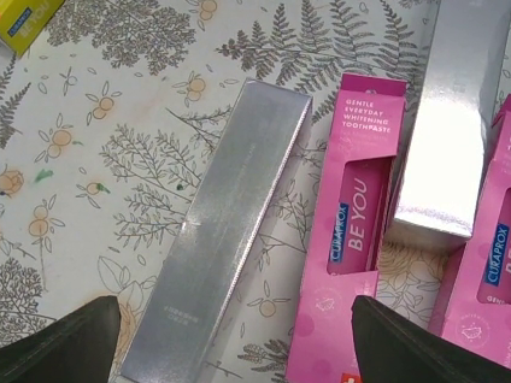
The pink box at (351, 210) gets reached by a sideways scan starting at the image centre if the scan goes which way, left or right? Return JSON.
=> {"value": "right"}
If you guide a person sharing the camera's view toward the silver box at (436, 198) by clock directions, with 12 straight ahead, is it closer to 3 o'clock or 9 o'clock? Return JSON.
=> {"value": "3 o'clock"}
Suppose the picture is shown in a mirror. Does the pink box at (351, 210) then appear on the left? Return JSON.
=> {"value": "yes"}
